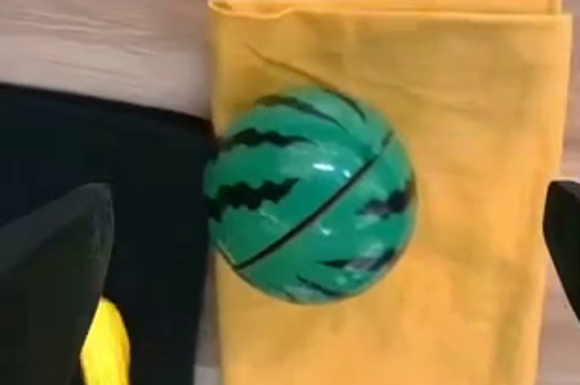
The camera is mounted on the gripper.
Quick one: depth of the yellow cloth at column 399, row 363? Roughly 229 mm
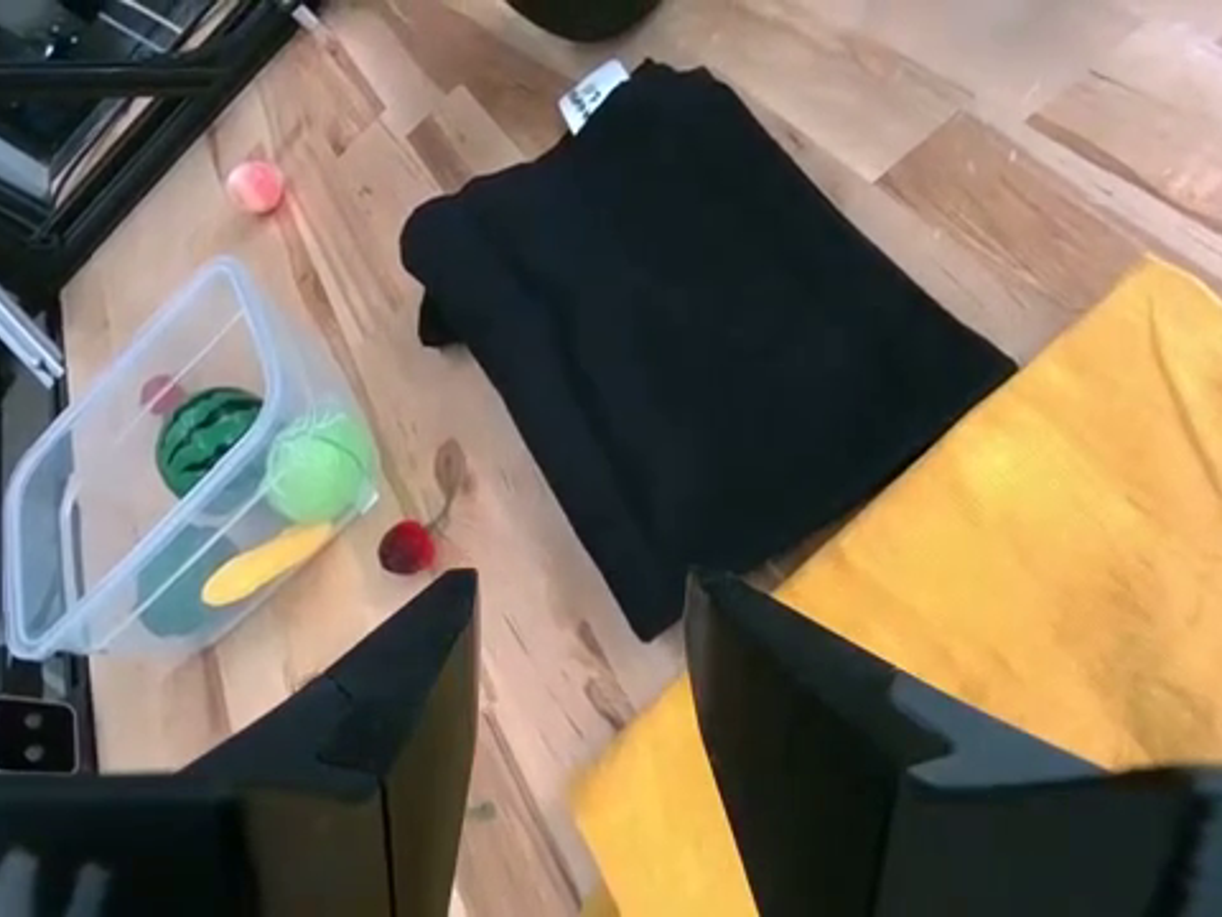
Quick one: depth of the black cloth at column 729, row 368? Roughly 289 mm
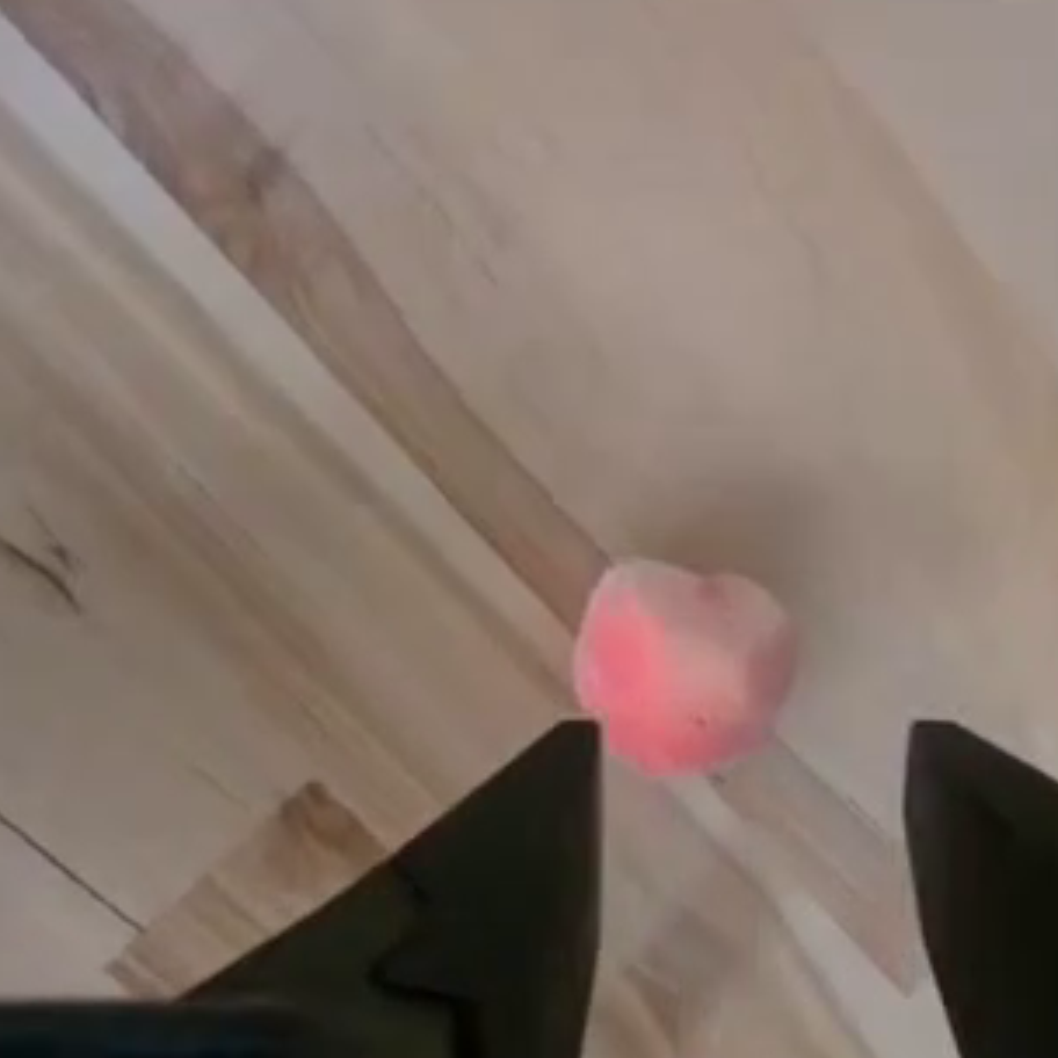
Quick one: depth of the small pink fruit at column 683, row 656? Roughly 153 mm
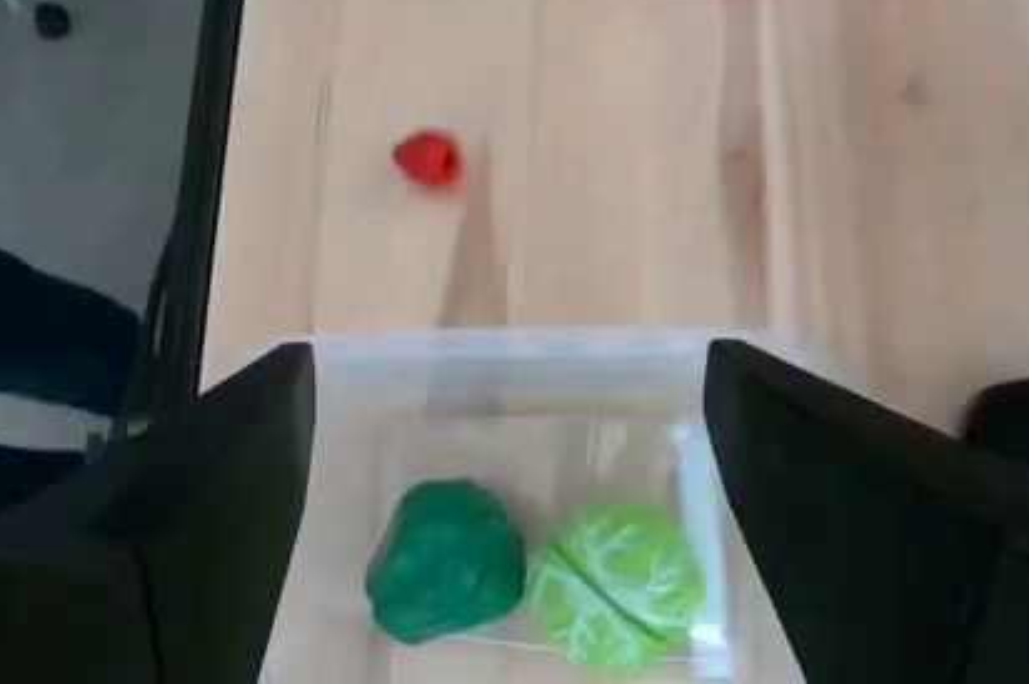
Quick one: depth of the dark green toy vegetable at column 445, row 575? Roughly 249 mm
